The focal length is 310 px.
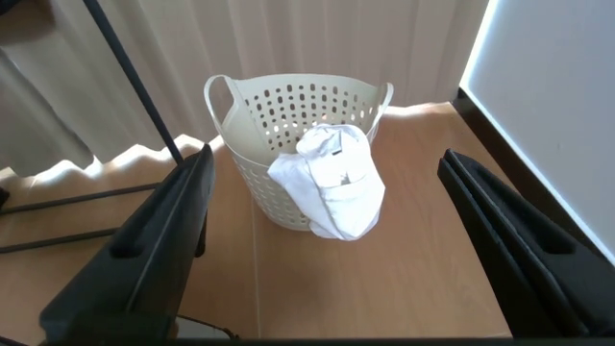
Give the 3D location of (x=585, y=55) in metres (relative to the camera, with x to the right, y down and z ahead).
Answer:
(0.644, -0.267, 0.700)

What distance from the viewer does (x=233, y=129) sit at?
858 mm

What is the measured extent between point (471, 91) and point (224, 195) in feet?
3.167

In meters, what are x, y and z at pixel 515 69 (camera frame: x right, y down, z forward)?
(0.624, -0.303, 0.907)

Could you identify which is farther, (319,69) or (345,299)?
(319,69)

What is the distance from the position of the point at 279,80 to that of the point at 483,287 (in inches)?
30.87

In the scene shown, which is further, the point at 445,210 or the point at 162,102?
the point at 162,102

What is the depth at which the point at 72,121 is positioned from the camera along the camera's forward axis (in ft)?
3.358

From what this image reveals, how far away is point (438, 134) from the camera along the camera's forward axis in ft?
3.790

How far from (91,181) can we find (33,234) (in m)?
0.249

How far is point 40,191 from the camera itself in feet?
3.759

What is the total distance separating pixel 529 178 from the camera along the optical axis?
2.950 feet

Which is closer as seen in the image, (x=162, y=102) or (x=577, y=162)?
(x=577, y=162)

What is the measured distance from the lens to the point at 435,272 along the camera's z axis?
80.7cm

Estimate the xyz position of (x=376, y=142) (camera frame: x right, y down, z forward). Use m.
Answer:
(0.265, -0.109, 1.151)

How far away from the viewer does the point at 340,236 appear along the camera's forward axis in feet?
2.417

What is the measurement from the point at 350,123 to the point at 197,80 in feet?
1.730

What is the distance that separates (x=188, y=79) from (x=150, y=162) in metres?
0.404

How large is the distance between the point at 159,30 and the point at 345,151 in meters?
0.648

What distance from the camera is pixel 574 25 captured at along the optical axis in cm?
71.9

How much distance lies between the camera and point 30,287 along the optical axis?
2.903ft
